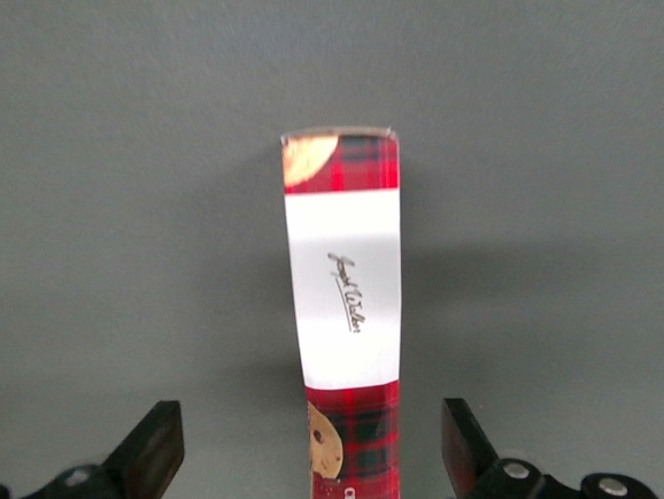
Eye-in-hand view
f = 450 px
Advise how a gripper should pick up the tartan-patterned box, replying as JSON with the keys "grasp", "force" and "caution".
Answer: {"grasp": "close the fingers on the long left and right sides, near the middle", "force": "gentle", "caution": "avoid squeezing hard, as the packaging could be crushed and any cookies inside broken"}
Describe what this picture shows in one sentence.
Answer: A narrow box with red tartan ends, a white middle panel and pictures of cookies lies on a plain grey surface, with two dark gripper fingers visible at the bottom corners.
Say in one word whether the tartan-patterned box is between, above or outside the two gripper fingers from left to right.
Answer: Between
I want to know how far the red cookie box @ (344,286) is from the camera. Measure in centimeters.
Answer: 16.5 cm.
